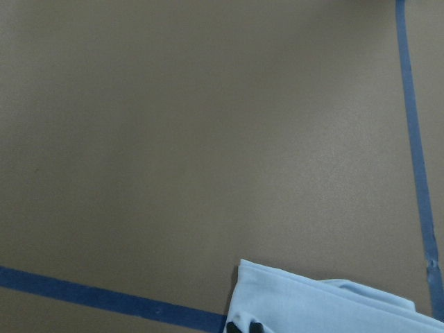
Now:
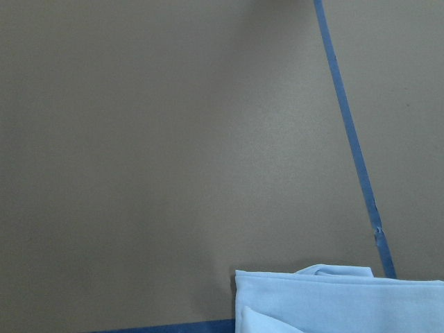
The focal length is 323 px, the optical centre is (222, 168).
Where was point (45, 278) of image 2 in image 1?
[38, 209]
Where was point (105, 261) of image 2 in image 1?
[102, 209]
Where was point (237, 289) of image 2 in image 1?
[237, 281]
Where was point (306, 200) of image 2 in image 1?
[345, 205]
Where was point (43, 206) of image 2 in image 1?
[61, 141]
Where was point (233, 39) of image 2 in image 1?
[298, 32]
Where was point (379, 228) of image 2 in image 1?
[434, 261]
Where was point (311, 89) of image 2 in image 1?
[376, 93]
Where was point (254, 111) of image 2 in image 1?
[304, 102]
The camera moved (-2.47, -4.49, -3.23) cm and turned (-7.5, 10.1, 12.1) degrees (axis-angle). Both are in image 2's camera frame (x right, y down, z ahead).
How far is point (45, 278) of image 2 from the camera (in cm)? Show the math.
Same point in image 1: (38, 209)
Lens distortion: small
Without the rotation = (38, 209) rotated by (7.5, -10.1, -12.1) degrees = (-32, 217)
Disparity in x = -32 - 45 = -77 px
Pixels from centre = -32 - 222 = -254 px
Depth = (focal length × move right - pixels from centre × move ahead) / disparity = (323 × (-2.47) - (-254) × (-3.23)) / (-77) = (-797.81 - 820.42) / (-77) = -1618.23 / (-77) = 21.0 cm
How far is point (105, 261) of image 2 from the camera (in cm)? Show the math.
Same point in image 1: (102, 209)
Lens distortion: small
Without the rotation = (102, 209) rotated by (7.5, -10.1, -12.1) degrees = (42, 201)
Disparity in x = 42 - 105 = -63 px
Pixels from centre = 42 - 222 = -180 px
Depth = (focal length × move right - pixels from centre × move ahead) / disparity = (323 × (-2.47) - (-180) × (-3.23)) / (-63) = (-797.81 - 581.4) / (-63) = -1379.21 / (-63) = 21.9 cm
